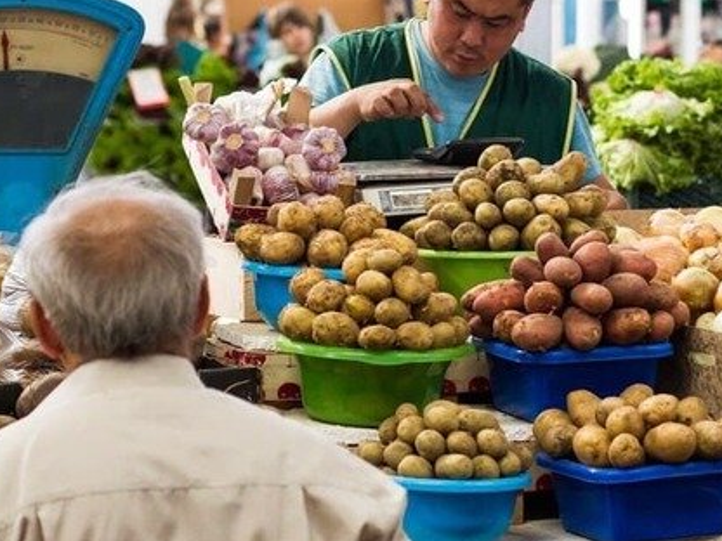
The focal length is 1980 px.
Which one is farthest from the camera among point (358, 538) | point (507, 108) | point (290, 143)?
point (507, 108)

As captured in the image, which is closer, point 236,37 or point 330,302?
point 330,302

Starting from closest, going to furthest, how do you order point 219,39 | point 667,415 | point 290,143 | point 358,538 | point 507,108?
point 358,538, point 667,415, point 290,143, point 507,108, point 219,39

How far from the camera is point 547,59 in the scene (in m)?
5.51

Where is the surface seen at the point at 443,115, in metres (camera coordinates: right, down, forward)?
(0.18, -0.35, 4.42)

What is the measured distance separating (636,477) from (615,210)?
1.19 m

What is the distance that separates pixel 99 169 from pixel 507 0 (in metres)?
4.30

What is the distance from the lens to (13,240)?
12.7 ft

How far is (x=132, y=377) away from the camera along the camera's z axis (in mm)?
1961

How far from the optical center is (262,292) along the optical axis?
11.9 feet

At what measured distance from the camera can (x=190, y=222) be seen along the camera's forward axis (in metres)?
2.02

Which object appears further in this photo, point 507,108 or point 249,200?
point 507,108

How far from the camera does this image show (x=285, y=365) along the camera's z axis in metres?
3.61

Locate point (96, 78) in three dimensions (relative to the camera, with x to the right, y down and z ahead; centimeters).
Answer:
(-53, -38, 398)

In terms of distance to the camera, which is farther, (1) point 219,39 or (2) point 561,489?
(1) point 219,39

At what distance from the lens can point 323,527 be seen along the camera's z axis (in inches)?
77.5

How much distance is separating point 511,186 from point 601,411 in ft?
1.68

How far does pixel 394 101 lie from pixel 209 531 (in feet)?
6.85

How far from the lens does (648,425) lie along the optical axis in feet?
10.6

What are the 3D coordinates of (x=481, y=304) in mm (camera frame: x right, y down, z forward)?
(210, 59, 3437)

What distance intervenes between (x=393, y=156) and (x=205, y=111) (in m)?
0.66

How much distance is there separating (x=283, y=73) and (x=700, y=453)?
6.40 meters

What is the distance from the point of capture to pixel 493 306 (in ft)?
11.2
